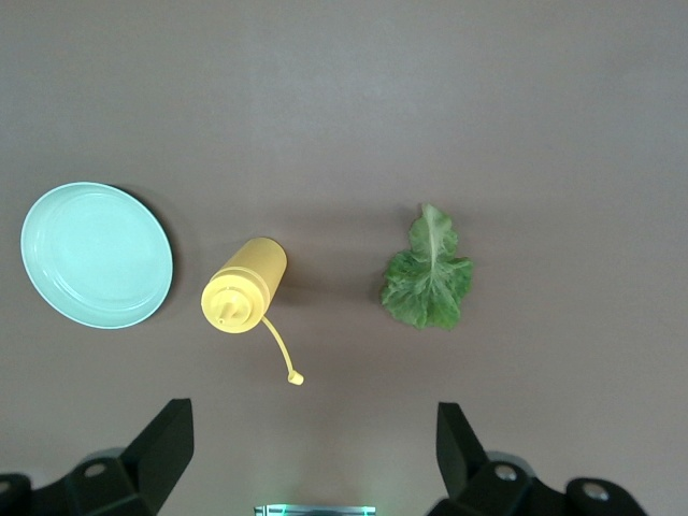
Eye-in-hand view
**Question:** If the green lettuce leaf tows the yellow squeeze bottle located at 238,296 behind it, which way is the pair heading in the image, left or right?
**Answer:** Right

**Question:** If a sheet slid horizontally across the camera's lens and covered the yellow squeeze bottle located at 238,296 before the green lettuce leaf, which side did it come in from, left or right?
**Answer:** Left

